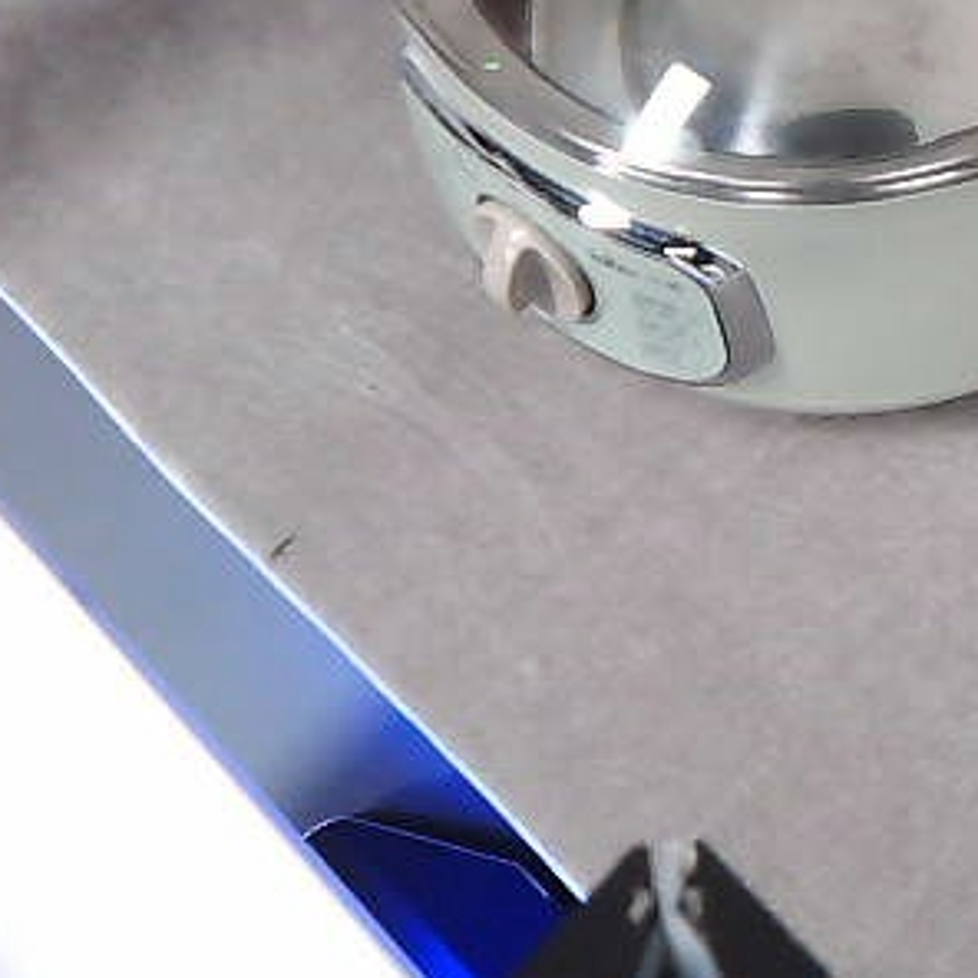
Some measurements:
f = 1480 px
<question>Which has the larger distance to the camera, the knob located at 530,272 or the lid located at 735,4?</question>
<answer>the lid</answer>
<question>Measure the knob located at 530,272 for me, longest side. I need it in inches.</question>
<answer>It measures roughly 1.4in.</answer>
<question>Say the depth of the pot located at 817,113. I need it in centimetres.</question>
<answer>About 44.3cm from the camera.</answer>
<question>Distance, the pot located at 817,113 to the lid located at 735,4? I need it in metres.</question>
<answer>roughly 0.052m</answer>
